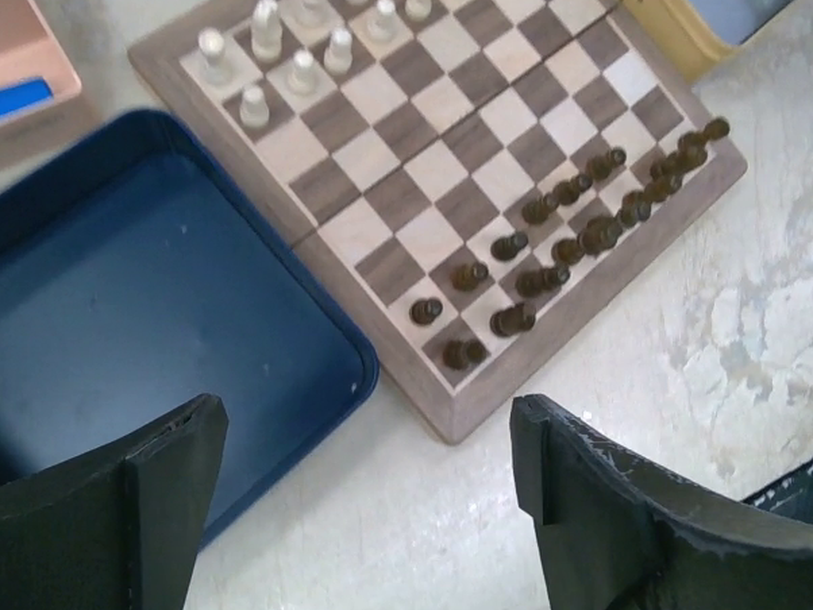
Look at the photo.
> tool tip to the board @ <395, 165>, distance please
That's about 0.220 meters.
